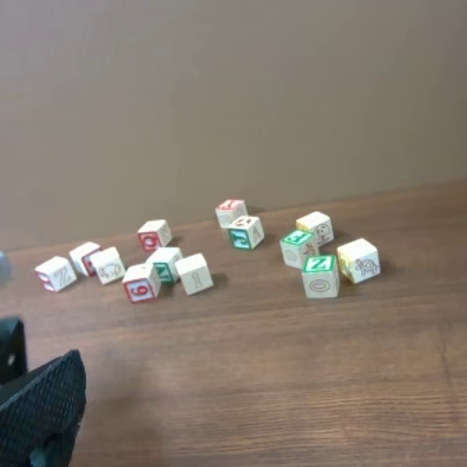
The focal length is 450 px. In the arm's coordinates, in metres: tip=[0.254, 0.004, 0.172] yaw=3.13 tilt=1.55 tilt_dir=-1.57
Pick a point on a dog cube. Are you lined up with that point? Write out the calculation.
Dog cube: pixel (193, 273)
Spot straight below the gripper: below the image
Offset right in the image ≈ -0.151 m
Offset up in the image ≈ 0.333 m
Image right, in the arm's axes = (cos(yaw), sin(yaw)) = (cos(3.13), sin(3.13)) = (-1.000, 0.012)
Image up, in the arm's axes = (-sin(yaw), cos(yaw)) = (-0.012, -1.000)
Move = offset right × image right + offset up × image up = -0.151 × (-1.000, 0.012) + 0.333 × (-0.012, -1.000) = (0.147, -0.335) m
New position = tip + move = (0.254, 0.004) + (0.147, -0.335) = (0.401, -0.331) m
Distance to move = √(0.147² + (-0.335)²) = 0.366 m
Lined up (within 0.02 m)? 0.366 ≥ 0.02, so no
